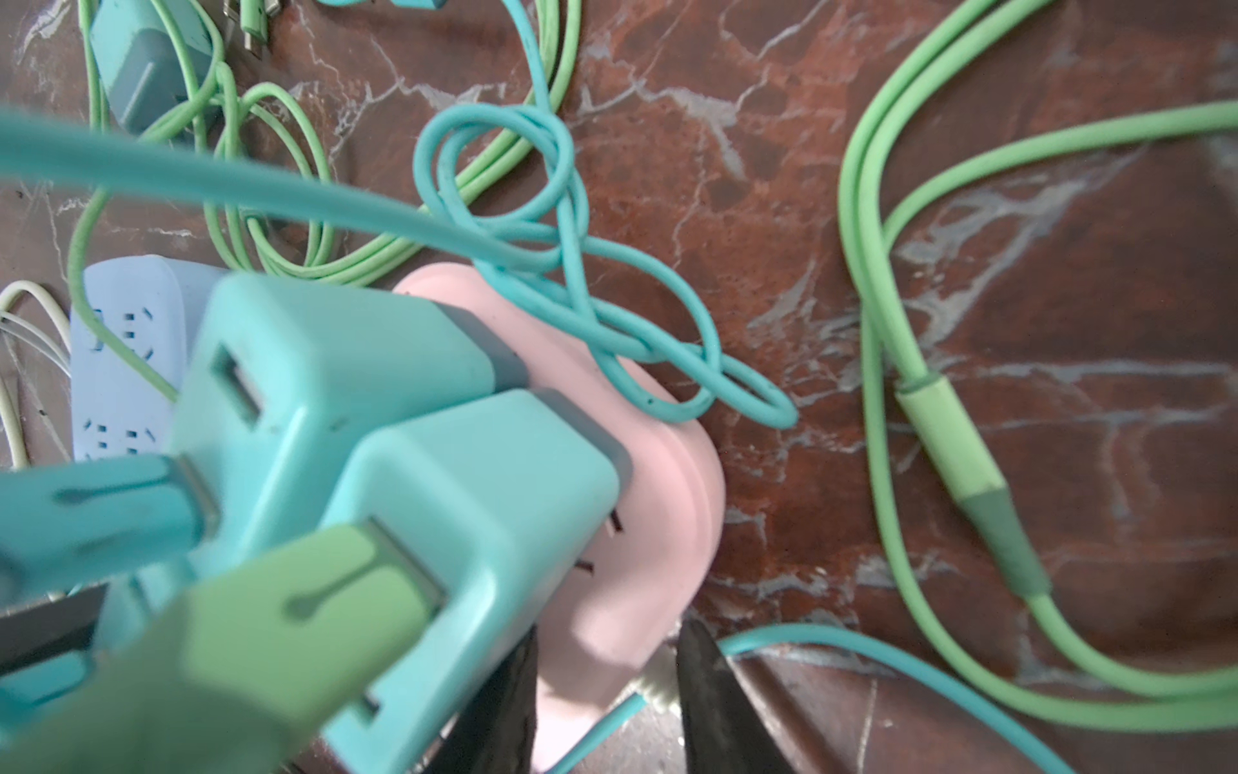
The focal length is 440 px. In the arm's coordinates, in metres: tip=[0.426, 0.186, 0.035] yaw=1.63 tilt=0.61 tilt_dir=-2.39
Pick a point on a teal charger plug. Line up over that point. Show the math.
Teal charger plug: at (135, 55)
Where the gripper would land: (598, 638)
Error right in the image ~ -0.194 m
Error up in the image ~ 0.173 m
Image right, in the arm's axes = (cos(yaw), sin(yaw)) = (cos(1.63), sin(1.63)) = (-0.059, 0.998)
Image up, in the arm's axes = (-sin(yaw), cos(yaw)) = (-0.998, -0.059)
Move = error right * image right + error up * image up = -0.194 * (-0.059, 0.998) + 0.173 * (-0.998, -0.059) = (-0.161, -0.204) m
Goal = tip + move = (0.426, 0.186) + (-0.161, -0.204) = (0.265, -0.018) m
Distance to move = sqrt((-0.161)**2 + (-0.204)**2) = 0.260 m
Lined up already (within 0.02 m)? 0.260 >= 0.02, so no
